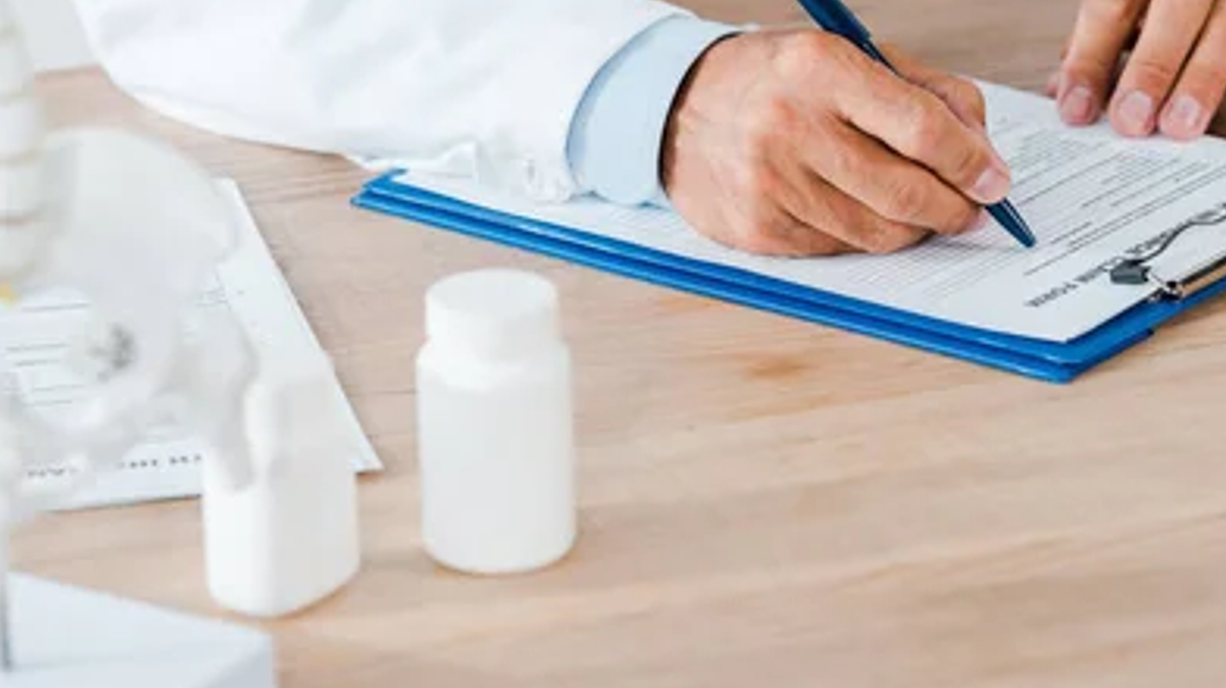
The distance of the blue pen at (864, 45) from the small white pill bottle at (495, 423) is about one foot.
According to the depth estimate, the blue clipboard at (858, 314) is four feet from the camera.
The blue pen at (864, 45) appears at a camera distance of five feet.
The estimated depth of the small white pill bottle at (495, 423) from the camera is four feet.
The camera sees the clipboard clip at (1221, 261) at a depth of four feet.
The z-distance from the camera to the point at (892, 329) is four feet.
